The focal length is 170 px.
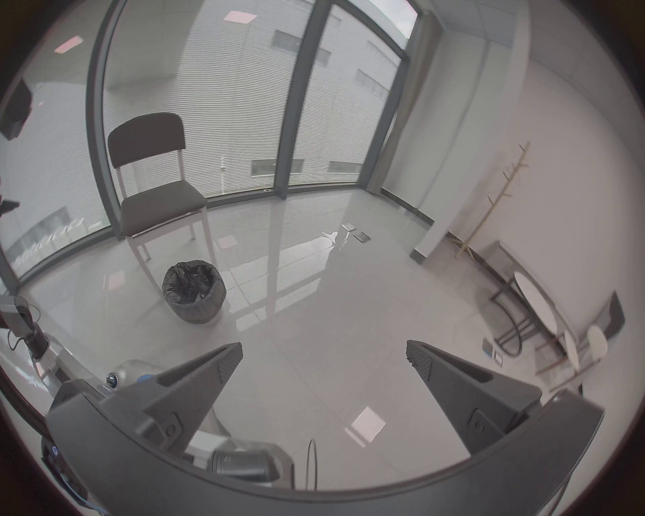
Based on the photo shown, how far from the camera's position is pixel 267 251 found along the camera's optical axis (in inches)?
44.75

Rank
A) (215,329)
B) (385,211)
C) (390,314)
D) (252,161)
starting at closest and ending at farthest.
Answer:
(215,329) → (390,314) → (252,161) → (385,211)

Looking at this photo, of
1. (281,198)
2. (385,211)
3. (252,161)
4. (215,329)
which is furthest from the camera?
(385,211)

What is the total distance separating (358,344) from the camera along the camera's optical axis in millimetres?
816

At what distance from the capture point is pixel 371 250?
1.437 m

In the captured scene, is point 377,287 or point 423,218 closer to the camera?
point 377,287

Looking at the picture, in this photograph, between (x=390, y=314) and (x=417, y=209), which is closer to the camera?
(x=390, y=314)

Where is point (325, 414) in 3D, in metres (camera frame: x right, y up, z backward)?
(0.012, -0.626, -0.553)

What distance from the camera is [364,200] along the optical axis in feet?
7.390

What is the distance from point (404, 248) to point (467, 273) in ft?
2.948

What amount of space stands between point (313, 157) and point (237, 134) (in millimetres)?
888

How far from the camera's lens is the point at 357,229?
163.7cm

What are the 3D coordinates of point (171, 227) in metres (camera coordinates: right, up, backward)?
(-0.616, 0.127, -0.568)

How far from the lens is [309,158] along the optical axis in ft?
5.740

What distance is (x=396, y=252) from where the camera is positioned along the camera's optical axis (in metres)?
1.525

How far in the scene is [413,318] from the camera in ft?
3.318

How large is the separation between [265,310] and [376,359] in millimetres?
611

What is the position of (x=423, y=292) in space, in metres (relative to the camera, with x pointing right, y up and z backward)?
(0.791, -0.260, -1.223)

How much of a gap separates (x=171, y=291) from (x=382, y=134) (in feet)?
9.182

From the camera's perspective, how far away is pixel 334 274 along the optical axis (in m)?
1.134

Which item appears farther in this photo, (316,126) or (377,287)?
(316,126)

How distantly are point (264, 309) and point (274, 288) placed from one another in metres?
0.142

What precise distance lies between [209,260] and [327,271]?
75.3 centimetres
